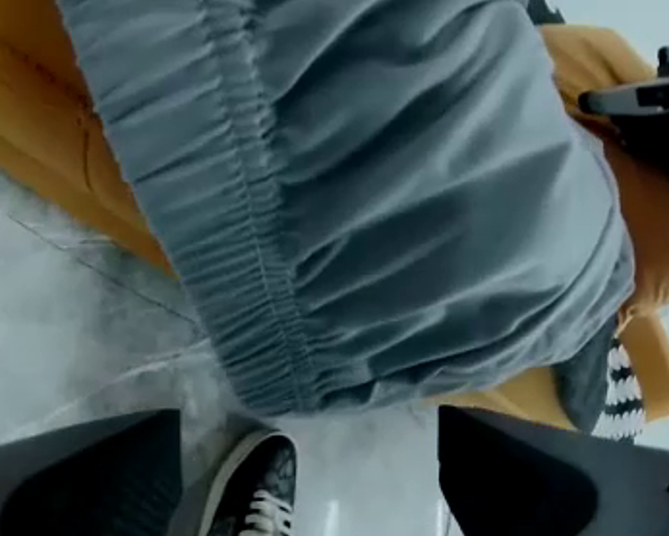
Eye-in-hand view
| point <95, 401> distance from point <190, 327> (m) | 0.14 |
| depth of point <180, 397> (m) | 0.30 |
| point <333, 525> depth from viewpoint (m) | 0.38 |
